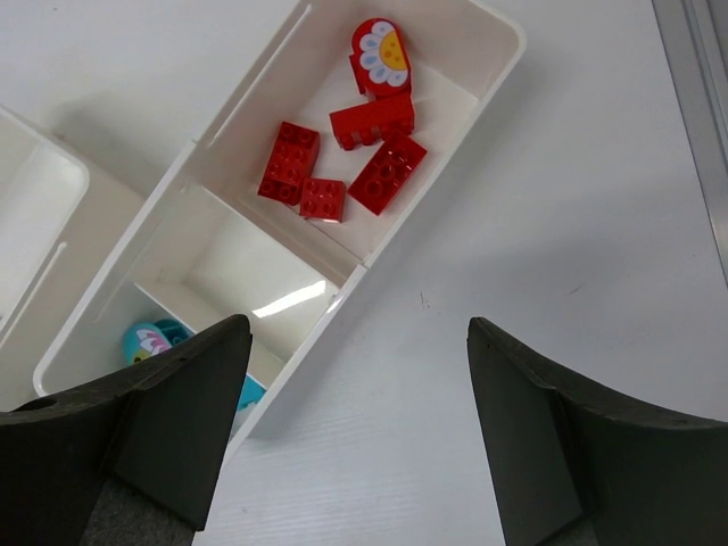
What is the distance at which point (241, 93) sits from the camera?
29.5 cm

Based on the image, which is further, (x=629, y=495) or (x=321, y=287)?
(x=321, y=287)

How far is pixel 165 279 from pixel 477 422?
27.3 centimetres

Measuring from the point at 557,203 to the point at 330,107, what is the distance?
201mm

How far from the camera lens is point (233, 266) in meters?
0.376

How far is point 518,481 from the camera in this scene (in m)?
0.098

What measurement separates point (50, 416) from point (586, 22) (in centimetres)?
43.0

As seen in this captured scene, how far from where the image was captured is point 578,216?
1.166ft

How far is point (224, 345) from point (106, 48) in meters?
0.396

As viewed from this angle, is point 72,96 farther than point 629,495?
Yes

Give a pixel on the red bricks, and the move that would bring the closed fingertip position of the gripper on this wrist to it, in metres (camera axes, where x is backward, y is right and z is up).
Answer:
[323,199], offset (-0.200, -0.034, 0.074)

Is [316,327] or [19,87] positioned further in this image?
[19,87]

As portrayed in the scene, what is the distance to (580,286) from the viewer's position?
35.4 centimetres

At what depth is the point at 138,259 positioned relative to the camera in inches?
12.12

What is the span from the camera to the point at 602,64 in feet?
1.172

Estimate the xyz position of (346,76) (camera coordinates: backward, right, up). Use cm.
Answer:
(-37.0, -2.3, 16.0)

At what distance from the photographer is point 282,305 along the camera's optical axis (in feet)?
1.217

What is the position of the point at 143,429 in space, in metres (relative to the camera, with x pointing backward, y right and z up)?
(-0.083, -0.043, -0.030)
